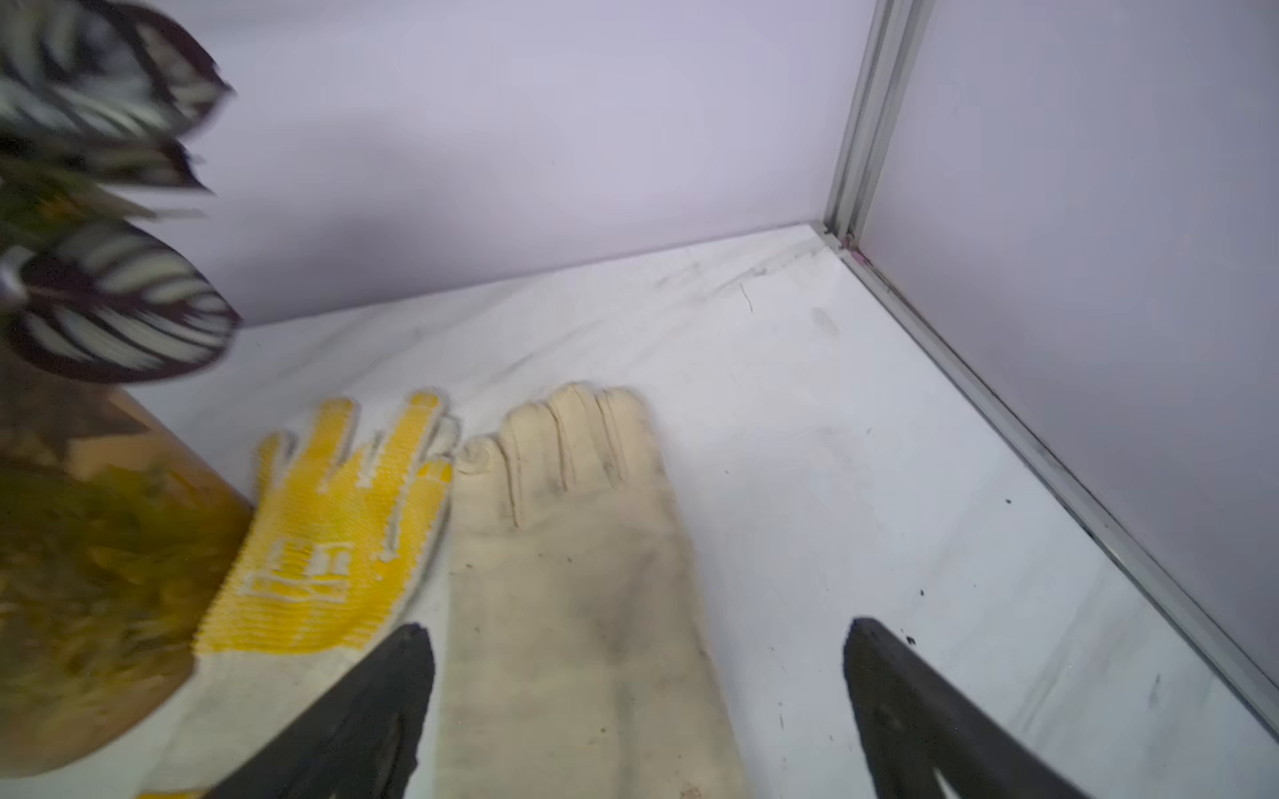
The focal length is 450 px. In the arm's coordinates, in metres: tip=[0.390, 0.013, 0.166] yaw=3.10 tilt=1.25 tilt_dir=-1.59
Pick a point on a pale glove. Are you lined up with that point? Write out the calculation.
Pale glove: at (573, 588)
Going straight down, the gripper lands at: (655, 755)
Gap right in the image ≈ -0.040 m
Gap up in the image ≈ 0.063 m
Image right, in the arm's axes = (cos(yaw), sin(yaw)) = (cos(3.10), sin(3.10)) = (-0.999, 0.042)
Image up, in the arm's axes = (-sin(yaw), cos(yaw)) = (-0.042, -0.999)
Move = gap right * image right + gap up * image up = -0.040 * (-0.999, 0.042) + 0.063 * (-0.042, -0.999) = (0.037, -0.065) m
Goal = tip + move = (0.390, 0.013) + (0.037, -0.065) = (0.427, -0.052) m
Length of the move = sqrt(0.037^2 + (-0.065)^2) = 0.075 m
Lined up (within 0.02 m)? 0.075 >= 0.02, so no
